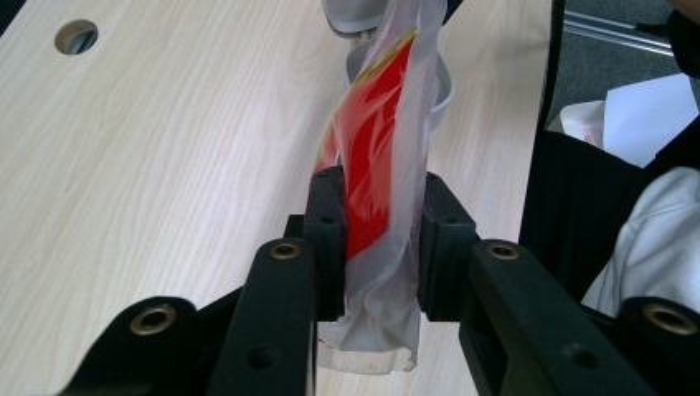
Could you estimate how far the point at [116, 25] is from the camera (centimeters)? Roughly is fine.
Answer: 41 cm.
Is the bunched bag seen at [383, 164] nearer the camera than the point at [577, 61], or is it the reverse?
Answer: The bunched bag seen at [383, 164].
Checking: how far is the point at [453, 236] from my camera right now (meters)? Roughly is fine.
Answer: 0.08 m.
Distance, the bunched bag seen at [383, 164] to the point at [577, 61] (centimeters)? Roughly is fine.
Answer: 130 cm.
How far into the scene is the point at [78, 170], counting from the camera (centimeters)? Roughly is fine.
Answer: 36 cm.
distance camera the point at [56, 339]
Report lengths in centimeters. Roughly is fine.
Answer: 31 cm.
